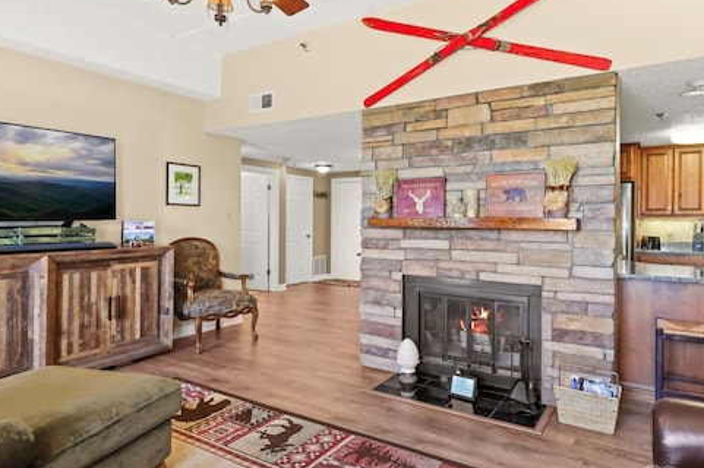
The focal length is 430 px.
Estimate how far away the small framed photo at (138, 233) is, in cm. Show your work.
Edge pixels: (121, 233), (155, 233)
Physical size ≈ 32.7 cm
Size in the image = 155 - 121 = 34 px
Distance from the camera = focal length × physical size / size in the image = 430 × 32.7 / 34 = 413.6 cm
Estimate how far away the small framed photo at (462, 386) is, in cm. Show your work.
Edge pixels: (463, 374), (463, 400)
Physical size ≈ 18.1 cm
Size in the image = 400 - 374 = 26 px
Distance from the camera = focal length × physical size / size in the image = 430 × 18.1 / 26 = 299.3 cm
